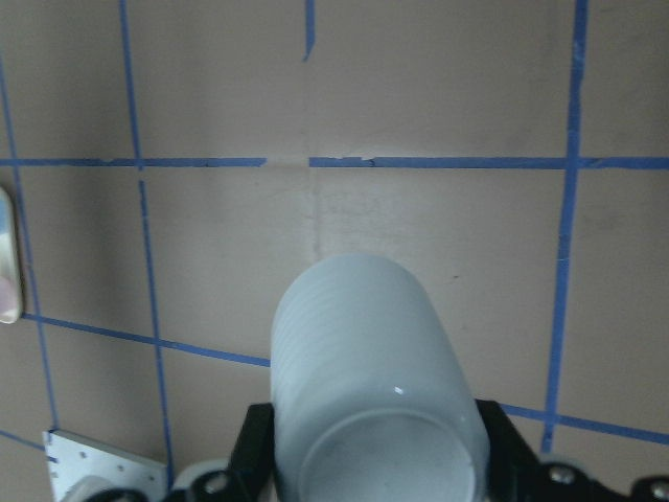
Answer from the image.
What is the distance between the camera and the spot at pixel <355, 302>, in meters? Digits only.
0.154

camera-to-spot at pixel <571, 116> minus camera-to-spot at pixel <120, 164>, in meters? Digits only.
-0.212

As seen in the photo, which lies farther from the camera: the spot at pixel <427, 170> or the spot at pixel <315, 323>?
spot at pixel <427, 170>

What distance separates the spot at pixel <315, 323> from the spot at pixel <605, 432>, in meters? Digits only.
0.416

